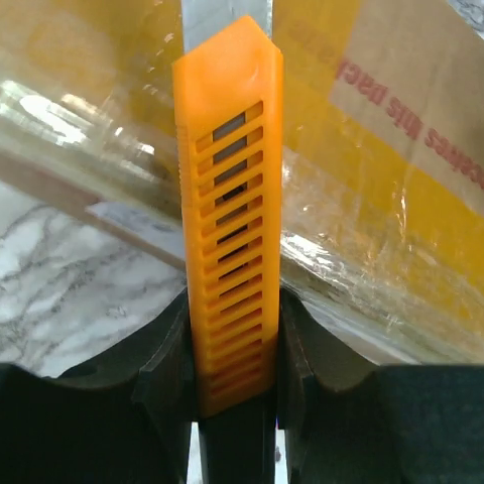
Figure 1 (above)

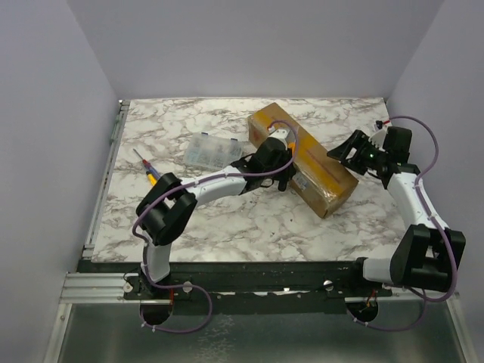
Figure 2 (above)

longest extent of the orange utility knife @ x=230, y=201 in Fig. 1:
0.094 m
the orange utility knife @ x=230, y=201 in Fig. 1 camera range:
0.087 m
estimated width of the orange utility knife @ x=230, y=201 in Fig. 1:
0.022 m
